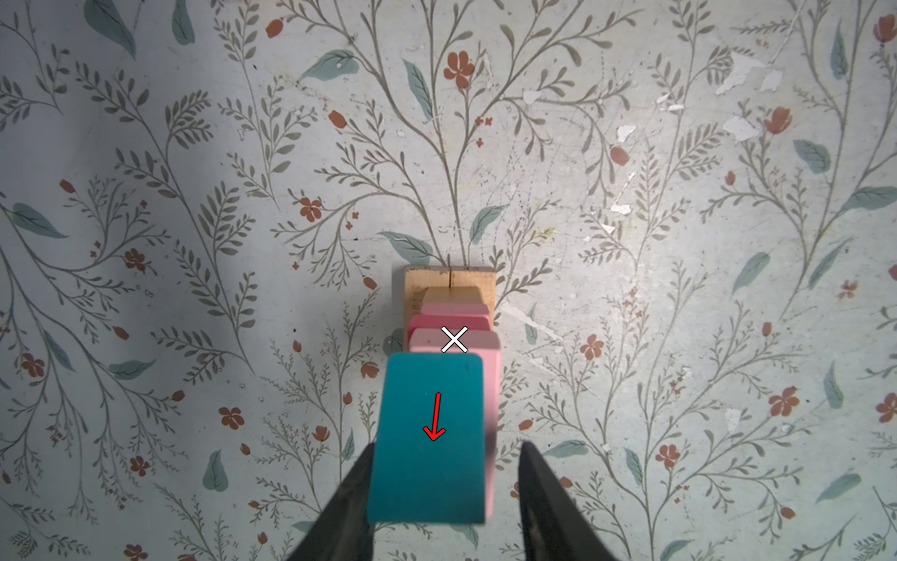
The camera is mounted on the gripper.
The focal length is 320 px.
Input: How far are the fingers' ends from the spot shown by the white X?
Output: 1.3 inches.
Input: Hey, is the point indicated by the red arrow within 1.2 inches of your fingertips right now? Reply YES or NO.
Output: YES.
